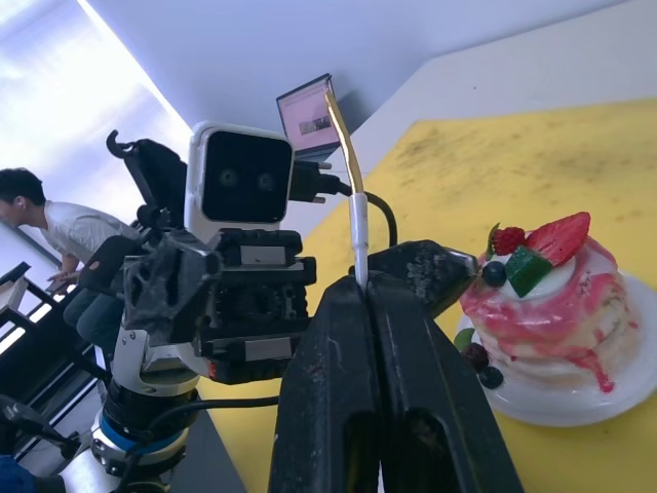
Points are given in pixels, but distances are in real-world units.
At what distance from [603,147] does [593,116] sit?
0.197 ft

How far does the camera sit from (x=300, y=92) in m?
1.182

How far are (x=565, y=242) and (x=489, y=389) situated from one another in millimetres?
104

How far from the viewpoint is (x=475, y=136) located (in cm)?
50.4

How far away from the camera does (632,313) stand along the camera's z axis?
0.746ft

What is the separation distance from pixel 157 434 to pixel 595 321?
0.943 ft

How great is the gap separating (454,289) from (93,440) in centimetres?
29.4

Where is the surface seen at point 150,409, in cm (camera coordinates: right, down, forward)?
(-12.3, 11.5, 27.9)

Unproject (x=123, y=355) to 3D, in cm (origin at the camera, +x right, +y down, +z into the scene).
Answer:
(-13.6, 7.4, 26.8)

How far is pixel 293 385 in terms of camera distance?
0.064m

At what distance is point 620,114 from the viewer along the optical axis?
0.380 metres

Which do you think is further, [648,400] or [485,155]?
[485,155]

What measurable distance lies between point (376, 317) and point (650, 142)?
1.258 ft

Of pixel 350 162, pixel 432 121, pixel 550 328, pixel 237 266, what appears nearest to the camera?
pixel 350 162

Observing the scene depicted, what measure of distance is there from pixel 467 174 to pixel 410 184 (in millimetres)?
78

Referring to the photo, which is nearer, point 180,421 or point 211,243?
point 211,243

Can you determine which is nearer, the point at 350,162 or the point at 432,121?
the point at 350,162

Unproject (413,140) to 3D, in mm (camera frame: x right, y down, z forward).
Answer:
(131, -157, 598)

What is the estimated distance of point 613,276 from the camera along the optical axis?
0.650 ft

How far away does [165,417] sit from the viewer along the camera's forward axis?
28.0 cm

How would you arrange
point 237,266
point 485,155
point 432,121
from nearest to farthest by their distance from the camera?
point 237,266 → point 485,155 → point 432,121

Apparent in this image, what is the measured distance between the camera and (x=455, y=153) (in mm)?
502

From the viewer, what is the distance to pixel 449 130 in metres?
0.554
